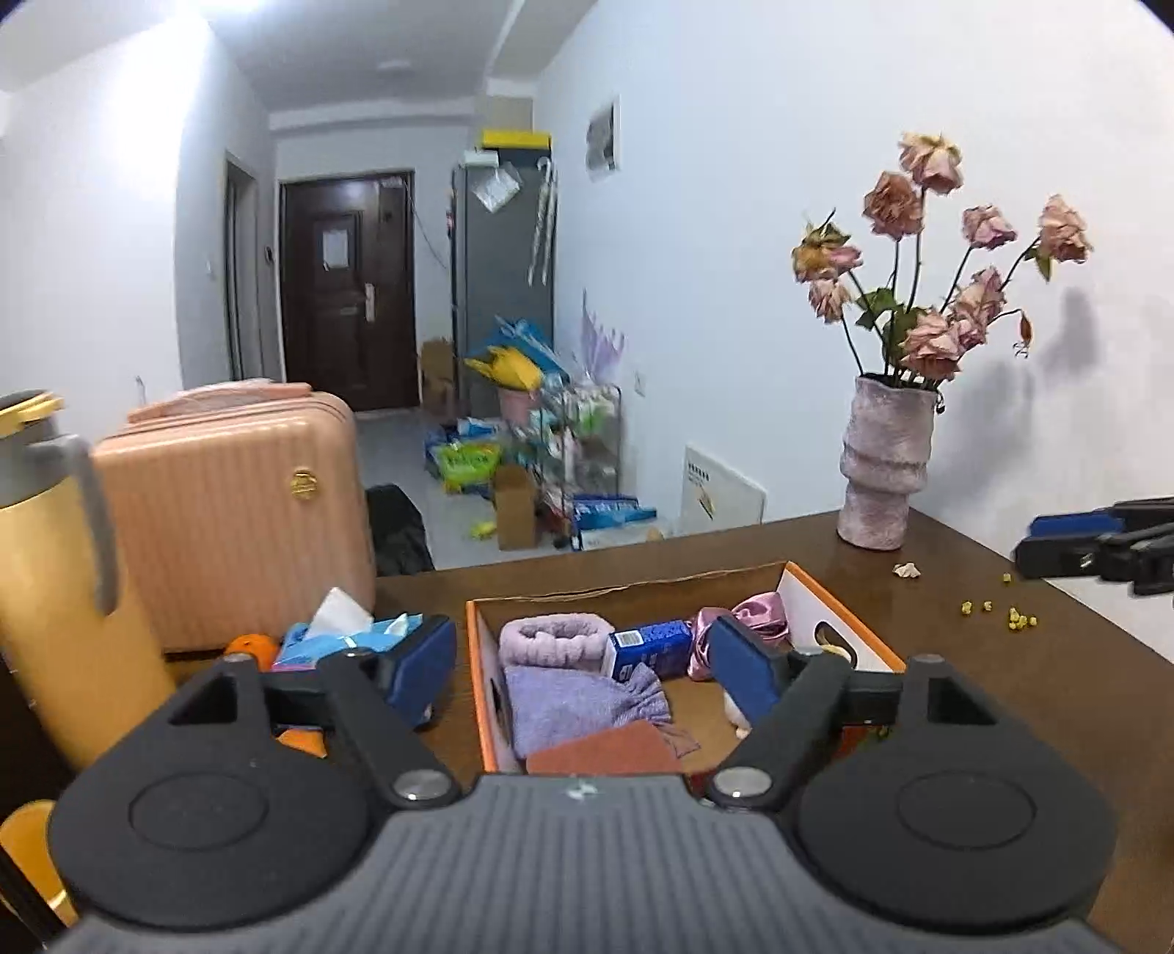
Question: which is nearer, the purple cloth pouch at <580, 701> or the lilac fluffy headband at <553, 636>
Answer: purple cloth pouch

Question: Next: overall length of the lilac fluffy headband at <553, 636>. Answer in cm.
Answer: 9

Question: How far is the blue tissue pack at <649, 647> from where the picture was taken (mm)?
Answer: 446

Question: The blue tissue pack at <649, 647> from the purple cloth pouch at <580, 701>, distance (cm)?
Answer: 8

